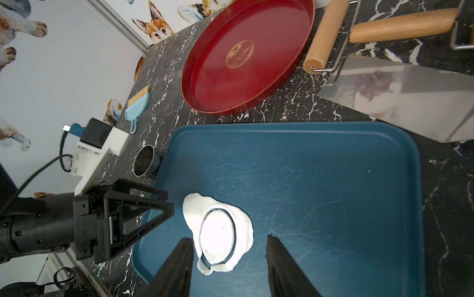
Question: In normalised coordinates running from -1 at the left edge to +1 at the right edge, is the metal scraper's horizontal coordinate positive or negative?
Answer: Positive.

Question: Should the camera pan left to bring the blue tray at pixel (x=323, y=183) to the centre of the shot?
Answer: No.

